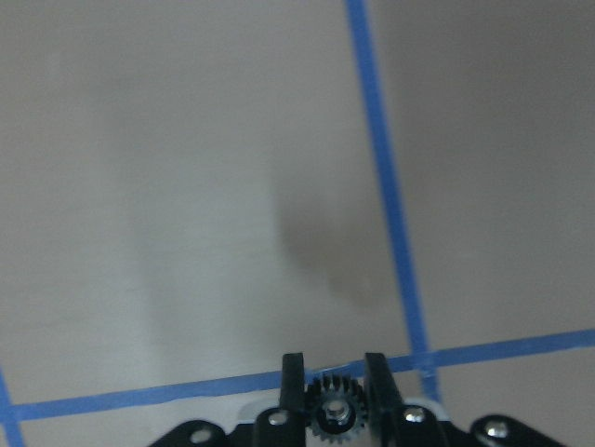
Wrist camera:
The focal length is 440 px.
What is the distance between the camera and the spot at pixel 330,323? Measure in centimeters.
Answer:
25.3
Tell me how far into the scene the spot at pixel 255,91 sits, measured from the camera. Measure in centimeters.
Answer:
23.1
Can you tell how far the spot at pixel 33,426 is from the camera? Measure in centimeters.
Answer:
27.0
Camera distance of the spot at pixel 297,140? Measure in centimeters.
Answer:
23.5
